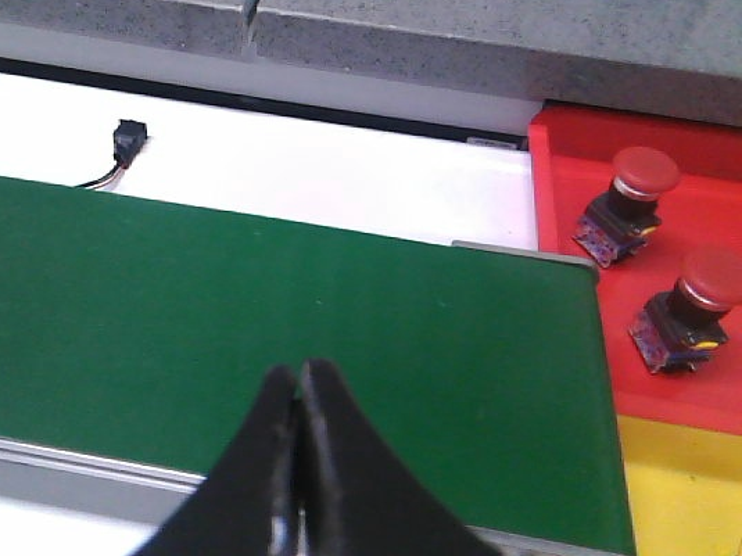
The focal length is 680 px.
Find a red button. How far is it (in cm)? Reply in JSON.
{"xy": [645, 169], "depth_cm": 40.6}
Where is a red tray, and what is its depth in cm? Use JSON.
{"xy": [573, 142], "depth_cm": 51.2}
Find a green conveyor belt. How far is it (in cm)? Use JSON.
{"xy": [90, 322], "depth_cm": 32.9}
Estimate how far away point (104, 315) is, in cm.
33.1
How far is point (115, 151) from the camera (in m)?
0.503
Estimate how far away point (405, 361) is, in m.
0.322
